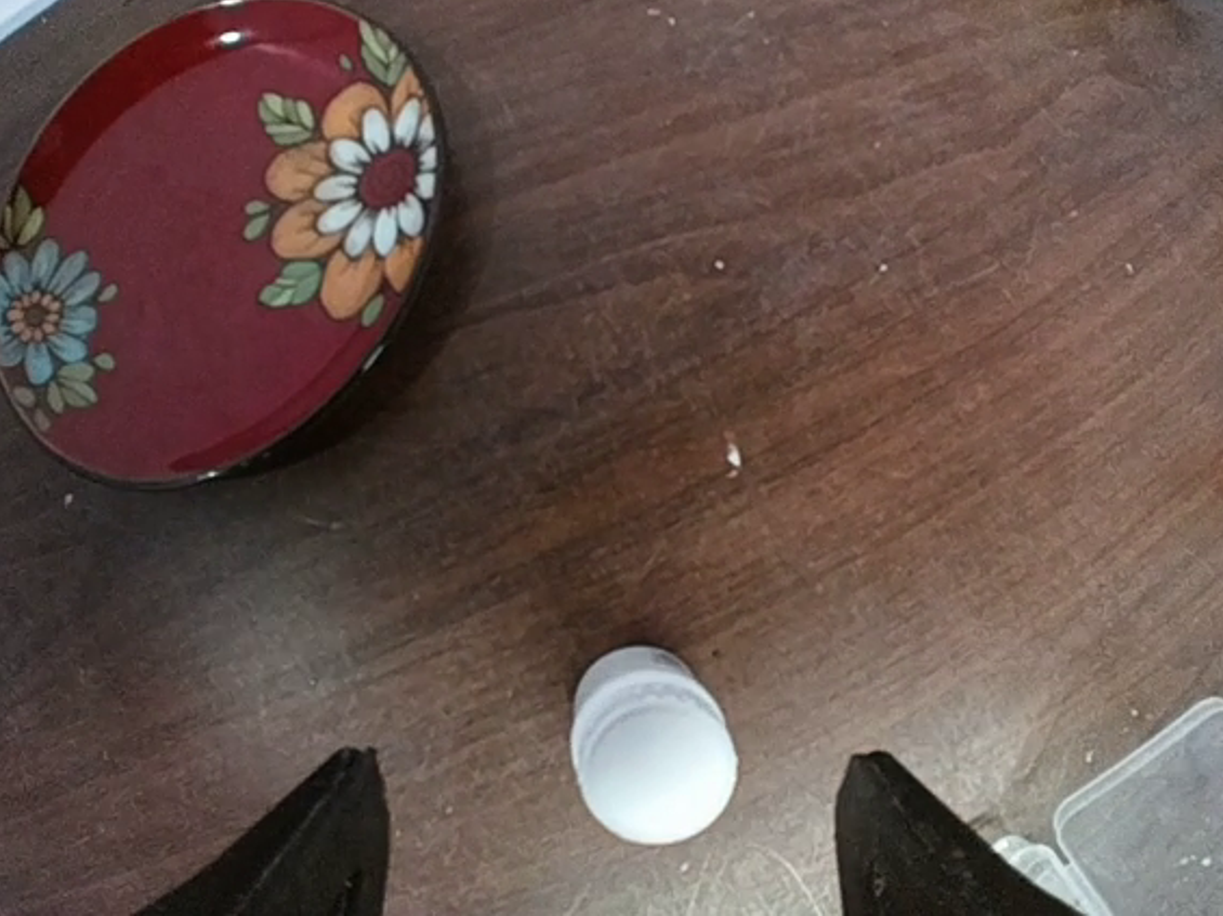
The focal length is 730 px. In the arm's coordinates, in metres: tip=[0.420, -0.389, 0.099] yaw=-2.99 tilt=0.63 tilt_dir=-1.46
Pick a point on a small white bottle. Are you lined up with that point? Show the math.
Small white bottle: pixel (652, 743)
Where the gripper would land if lowered vertically: (608, 747)
Gap right in the picture ~ 0.007 m
Gap up in the picture ~ 0.001 m
Picture right, in the arm's axes = (cos(yaw), sin(yaw)) = (cos(-2.99), sin(-2.99)) = (-0.989, -0.151)
Picture up, in the arm's axes = (-sin(yaw), cos(yaw)) = (0.151, -0.989)
Move = gap right * picture right + gap up * picture up = 0.007 * (-0.989, -0.151) + 0.001 * (0.151, -0.989) = (-0.007, -0.002) m
Target = tip + move = (0.420, -0.389) + (-0.007, -0.002) = (0.413, -0.391) m
Length of the move = sqrt((-0.007)**2 + (-0.002)**2) = 0.007 m
Lined up (within 0.02 m)? 0.007 < 0.02, so yes
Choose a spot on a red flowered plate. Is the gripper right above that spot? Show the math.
Red flowered plate: pixel (219, 234)
Where the gripper would land if lowered vertically: (608, 747)
Gap right in the picture ~ -0.115 m
Gap up in the picture ~ 0.125 m
Picture right, in the arm's axes = (cos(yaw), sin(yaw)) = (cos(-2.99), sin(-2.99)) = (-0.989, -0.151)
Picture up, in the arm's axes = (-sin(yaw), cos(yaw)) = (0.151, -0.989)
Move = gap right * picture right + gap up * picture up = -0.115 * (-0.989, -0.151) + 0.125 * (0.151, -0.989) = (0.133, -0.106) m
Target = tip + move = (0.420, -0.389) + (0.133, -0.106) = (0.553, -0.495) m
Length of the move = sqrt(0.133**2 + (-0.106)**2) = 0.170 m
Lined up (within 0.02 m)? 0.170 >= 0.02, so no
